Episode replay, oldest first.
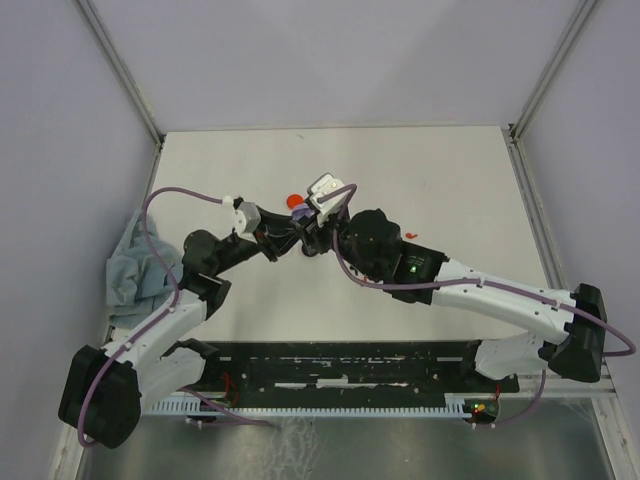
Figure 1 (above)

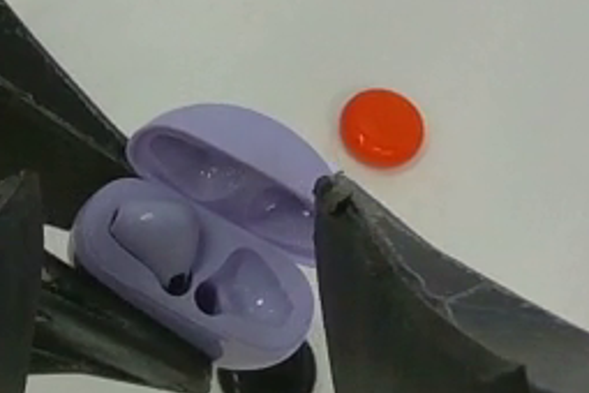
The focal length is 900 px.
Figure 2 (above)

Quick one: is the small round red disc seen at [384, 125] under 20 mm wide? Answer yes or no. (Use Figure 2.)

no

